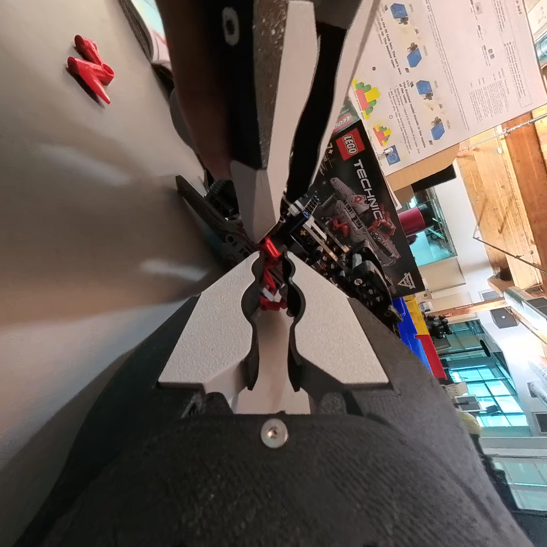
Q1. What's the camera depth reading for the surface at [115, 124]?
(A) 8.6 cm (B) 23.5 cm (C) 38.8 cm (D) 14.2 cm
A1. (D) 14.2 cm

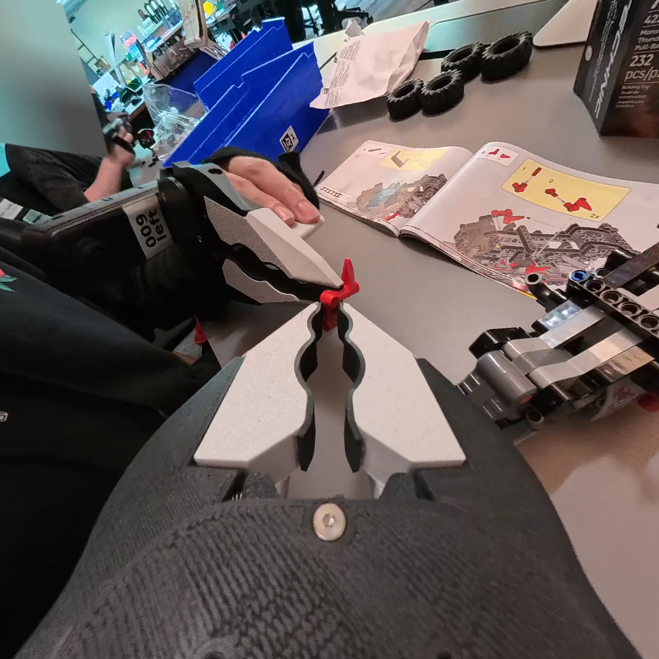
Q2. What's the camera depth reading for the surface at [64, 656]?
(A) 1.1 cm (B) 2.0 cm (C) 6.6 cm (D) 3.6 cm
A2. (D) 3.6 cm

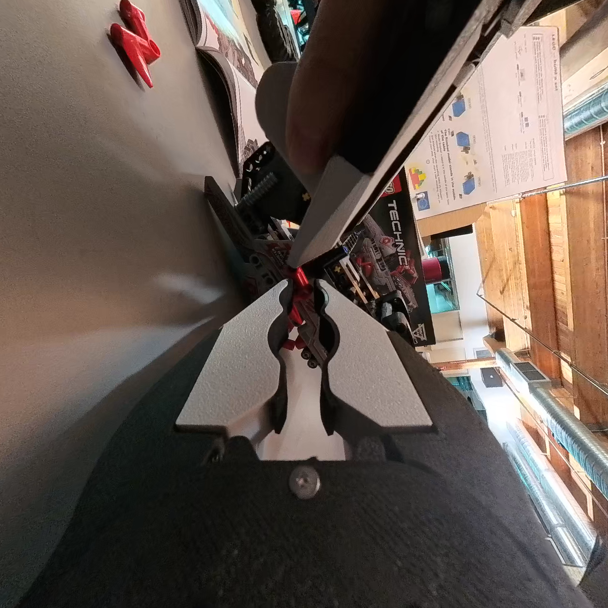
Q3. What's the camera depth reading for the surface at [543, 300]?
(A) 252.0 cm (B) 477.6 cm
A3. (B) 477.6 cm

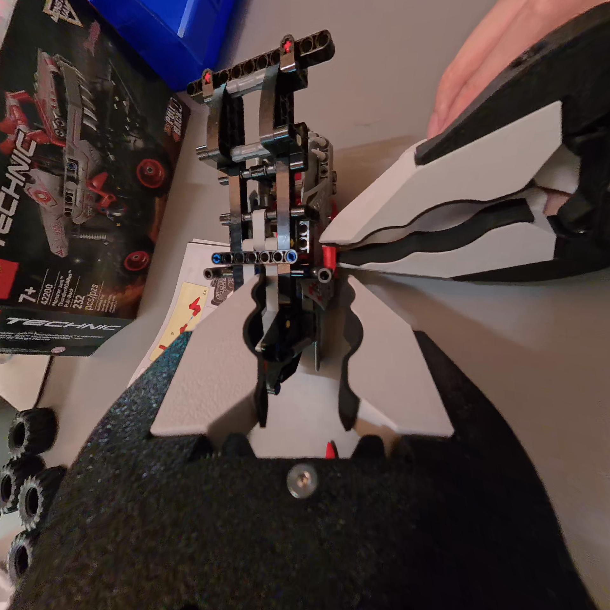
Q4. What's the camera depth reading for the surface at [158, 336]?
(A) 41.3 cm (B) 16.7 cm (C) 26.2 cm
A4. (C) 26.2 cm

